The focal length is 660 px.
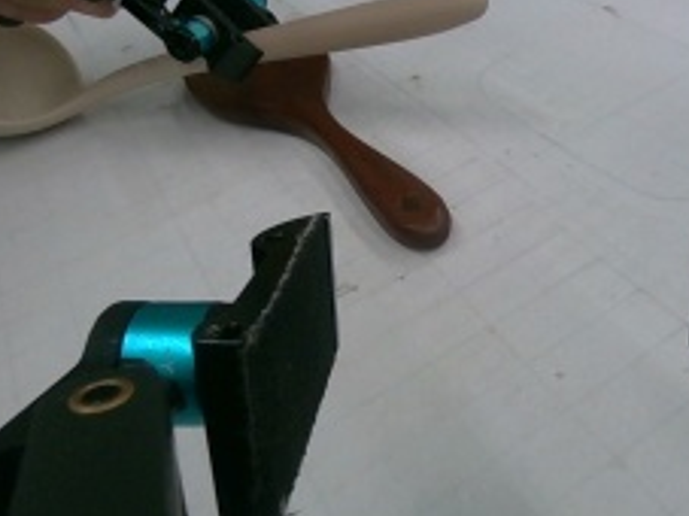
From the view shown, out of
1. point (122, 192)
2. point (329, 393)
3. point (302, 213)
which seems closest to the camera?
point (329, 393)

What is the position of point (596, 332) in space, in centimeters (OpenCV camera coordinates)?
(7.9, 2.4, 20.0)

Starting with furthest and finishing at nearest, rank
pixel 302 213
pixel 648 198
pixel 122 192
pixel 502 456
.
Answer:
pixel 122 192 → pixel 302 213 → pixel 648 198 → pixel 502 456

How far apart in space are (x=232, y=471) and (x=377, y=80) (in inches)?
11.56

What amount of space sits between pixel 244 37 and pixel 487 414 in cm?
19.6

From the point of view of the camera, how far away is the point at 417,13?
27.0 cm

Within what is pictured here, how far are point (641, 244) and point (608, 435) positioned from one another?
0.251 ft

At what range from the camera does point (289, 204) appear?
285mm

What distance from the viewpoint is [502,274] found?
0.227 m

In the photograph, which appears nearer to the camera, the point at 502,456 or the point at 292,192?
the point at 502,456

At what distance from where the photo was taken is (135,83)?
14.08 inches

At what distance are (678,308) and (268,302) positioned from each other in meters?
0.165

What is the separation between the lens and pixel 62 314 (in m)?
0.270

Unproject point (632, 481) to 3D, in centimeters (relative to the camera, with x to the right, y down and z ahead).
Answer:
(7.5, 5.9, 16.5)

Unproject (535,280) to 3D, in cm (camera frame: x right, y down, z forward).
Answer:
(6.6, 0.8, 22.2)

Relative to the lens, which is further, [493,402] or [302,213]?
[302,213]

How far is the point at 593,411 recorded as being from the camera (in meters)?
0.182

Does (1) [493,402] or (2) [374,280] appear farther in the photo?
(2) [374,280]

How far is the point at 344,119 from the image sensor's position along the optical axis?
0.323m

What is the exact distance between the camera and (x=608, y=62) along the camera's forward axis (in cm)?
30.7

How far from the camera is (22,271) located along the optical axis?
0.296 m

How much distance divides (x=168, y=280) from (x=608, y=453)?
0.572 ft

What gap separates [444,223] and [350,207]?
0.049 metres
